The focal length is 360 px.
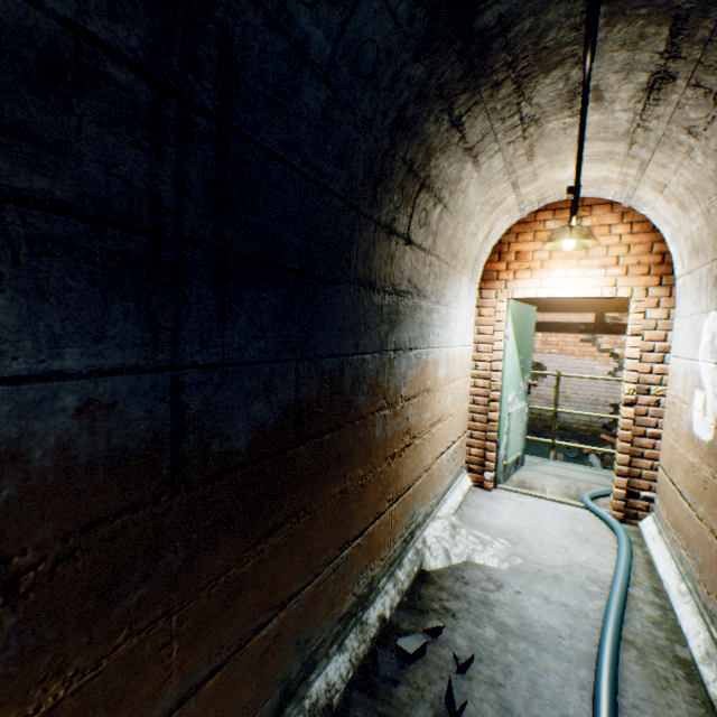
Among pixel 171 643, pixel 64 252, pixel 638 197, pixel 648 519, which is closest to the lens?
pixel 64 252

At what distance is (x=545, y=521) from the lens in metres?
3.36

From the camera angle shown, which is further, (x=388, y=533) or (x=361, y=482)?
(x=388, y=533)

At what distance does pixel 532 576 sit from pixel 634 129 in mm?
3035

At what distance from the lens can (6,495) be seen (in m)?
0.66

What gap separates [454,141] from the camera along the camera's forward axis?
2049 mm

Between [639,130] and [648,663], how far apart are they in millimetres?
3050

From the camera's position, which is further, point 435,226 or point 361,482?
point 435,226

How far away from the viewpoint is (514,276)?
3.76m

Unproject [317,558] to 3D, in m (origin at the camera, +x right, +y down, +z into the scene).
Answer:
(-0.18, 0.88, 1.58)

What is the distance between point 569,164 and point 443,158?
1.41 m

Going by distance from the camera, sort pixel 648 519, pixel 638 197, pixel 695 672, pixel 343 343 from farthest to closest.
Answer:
pixel 648 519 > pixel 638 197 > pixel 695 672 > pixel 343 343

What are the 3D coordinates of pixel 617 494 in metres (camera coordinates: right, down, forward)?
(2.45, 1.28, 3.38)

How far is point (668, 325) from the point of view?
317 cm

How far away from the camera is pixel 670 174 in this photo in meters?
2.42

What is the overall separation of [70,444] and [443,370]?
105 inches

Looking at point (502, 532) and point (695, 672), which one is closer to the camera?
point (695, 672)

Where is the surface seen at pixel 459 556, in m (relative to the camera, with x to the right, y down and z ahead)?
(0.78, 1.53, 2.77)

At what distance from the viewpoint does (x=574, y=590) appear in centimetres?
245

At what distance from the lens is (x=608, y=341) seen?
7.29 metres

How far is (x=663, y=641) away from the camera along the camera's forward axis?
2066 millimetres

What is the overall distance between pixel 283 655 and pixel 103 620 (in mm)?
884

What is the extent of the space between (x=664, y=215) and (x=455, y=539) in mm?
3116
